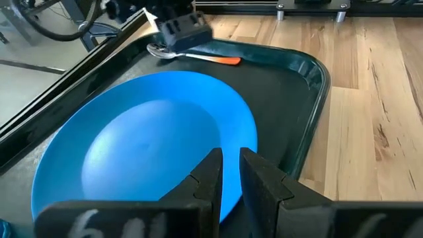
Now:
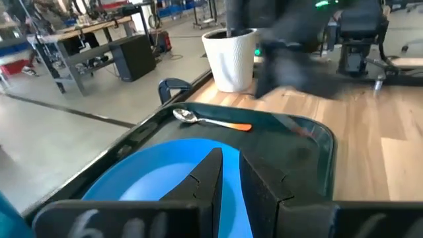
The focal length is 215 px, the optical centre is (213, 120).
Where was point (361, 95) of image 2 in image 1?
[318, 31]
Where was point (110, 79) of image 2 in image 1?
[60, 22]
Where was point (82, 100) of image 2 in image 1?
[31, 51]
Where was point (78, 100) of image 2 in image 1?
[27, 52]
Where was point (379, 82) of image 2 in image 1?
[341, 13]
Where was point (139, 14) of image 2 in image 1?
out of view
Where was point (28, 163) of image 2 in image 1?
out of view
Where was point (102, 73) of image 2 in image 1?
[48, 16]
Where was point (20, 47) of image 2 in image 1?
out of view
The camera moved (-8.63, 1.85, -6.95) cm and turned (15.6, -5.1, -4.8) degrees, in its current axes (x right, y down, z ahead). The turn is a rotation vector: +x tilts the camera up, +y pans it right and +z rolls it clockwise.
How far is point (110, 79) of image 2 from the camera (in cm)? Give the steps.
Match in image 1: (60, 22)
Lens distortion: small
Without the rotation = (60, 22) rotated by (-15.6, 5.1, 4.8) degrees = (103, 80)
Parallax in x = 103 - 110 = -7 px, too small to triangulate
Depth by eye ~ 373.2 cm
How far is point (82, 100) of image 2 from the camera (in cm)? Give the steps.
Match in image 1: (31, 51)
Lens distortion: small
Without the rotation = (31, 51) rotated by (-15.6, 5.1, 4.8) degrees = (73, 102)
Parallax in x = 73 - 82 = -9 px, too small to triangulate
Depth by eye ~ 309.7 cm
